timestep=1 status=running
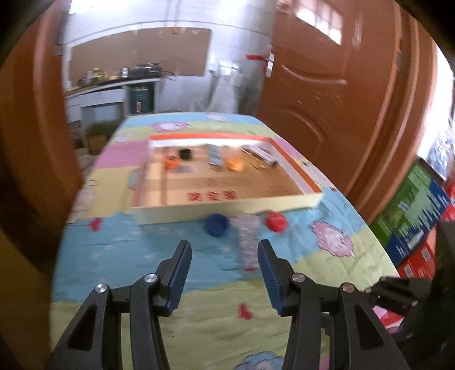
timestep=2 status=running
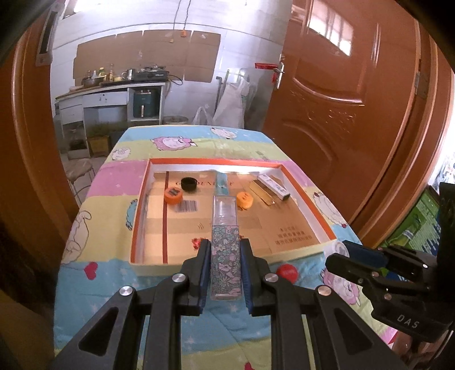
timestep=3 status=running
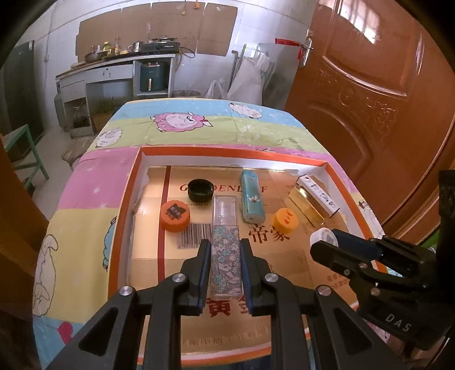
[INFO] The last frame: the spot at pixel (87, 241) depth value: 13.6 cm.
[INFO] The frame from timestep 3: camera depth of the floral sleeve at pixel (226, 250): 11.2 cm.
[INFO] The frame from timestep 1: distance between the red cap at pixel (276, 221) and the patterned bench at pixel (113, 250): 21.7 cm.
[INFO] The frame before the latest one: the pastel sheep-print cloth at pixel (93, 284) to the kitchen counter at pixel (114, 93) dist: 164.6 cm.
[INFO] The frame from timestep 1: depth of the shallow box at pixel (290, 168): 35.7 cm.
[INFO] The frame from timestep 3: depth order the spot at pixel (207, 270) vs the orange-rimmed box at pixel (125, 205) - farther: The orange-rimmed box at pixel (125, 205).
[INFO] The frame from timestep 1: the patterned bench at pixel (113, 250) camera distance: 17.3 cm.
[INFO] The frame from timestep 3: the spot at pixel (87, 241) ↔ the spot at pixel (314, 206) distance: 28.3 cm.
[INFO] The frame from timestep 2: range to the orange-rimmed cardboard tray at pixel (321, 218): 27.8 cm.
